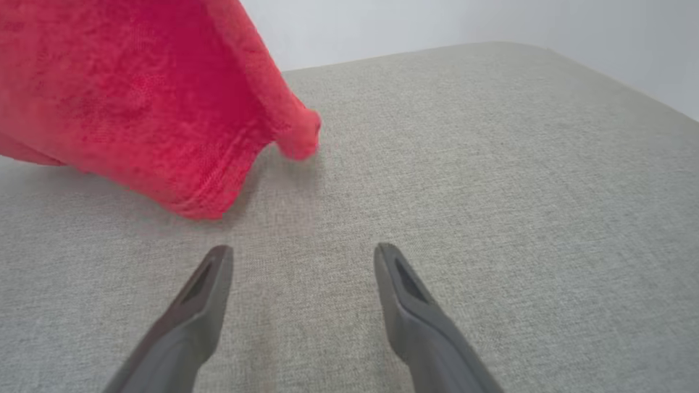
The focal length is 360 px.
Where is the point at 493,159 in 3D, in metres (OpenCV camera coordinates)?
(0.088, -0.022, 0.231)

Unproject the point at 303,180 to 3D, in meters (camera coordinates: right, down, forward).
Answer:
(-0.029, -0.010, 0.218)

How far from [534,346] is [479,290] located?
0.03m

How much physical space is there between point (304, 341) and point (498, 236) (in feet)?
0.36

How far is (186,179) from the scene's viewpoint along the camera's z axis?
0.563 feet

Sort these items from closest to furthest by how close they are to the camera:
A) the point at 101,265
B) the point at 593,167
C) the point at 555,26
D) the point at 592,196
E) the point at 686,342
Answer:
the point at 686,342
the point at 101,265
the point at 592,196
the point at 593,167
the point at 555,26

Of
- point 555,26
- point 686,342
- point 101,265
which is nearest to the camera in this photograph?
point 686,342

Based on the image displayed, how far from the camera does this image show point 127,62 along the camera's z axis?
156 mm

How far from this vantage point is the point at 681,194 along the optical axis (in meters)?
0.21

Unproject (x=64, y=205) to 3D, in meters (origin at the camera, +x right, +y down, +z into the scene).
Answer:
(-0.181, 0.005, 0.206)

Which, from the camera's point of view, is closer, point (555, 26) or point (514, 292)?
point (514, 292)

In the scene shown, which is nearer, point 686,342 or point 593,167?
point 686,342

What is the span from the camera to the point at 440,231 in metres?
0.18

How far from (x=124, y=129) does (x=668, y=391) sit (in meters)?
0.25

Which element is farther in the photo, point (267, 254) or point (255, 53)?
point (267, 254)

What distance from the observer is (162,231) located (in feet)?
0.61

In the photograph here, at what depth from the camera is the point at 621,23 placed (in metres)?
0.62

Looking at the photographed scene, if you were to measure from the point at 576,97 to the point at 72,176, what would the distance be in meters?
0.39

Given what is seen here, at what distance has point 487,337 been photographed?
5.55 inches

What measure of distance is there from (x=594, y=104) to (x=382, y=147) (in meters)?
0.18

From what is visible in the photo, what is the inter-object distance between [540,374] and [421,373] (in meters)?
0.08

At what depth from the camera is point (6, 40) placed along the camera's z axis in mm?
133

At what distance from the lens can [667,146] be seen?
0.809 ft
